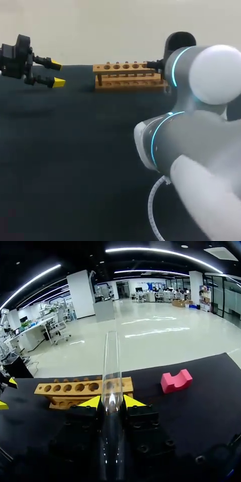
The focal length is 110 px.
The real-world distance between the wooden rack at pixel (79,387) and the pink notched block at pixel (176,380) is approximately 24 centimeters.
The camera sees the pink notched block at pixel (176,380) at a depth of 26 centimeters.
Of the spot at pixel (127,284) and the wooden rack at pixel (79,387), nearest the camera position is the wooden rack at pixel (79,387).
The picture puts the spot at pixel (172,299) at a depth of 475 centimeters.
The scene depth at the spot at pixel (93,387) is 21 centimeters.
The z-distance from the camera to the spot at pixel (76,368) is 166 centimeters.
The spot at pixel (102,440) has a depth from the camera of 8 centimeters.
Between the spot at pixel (81,410) and the spot at pixel (108,331), the one that comes first in depth is the spot at pixel (81,410).
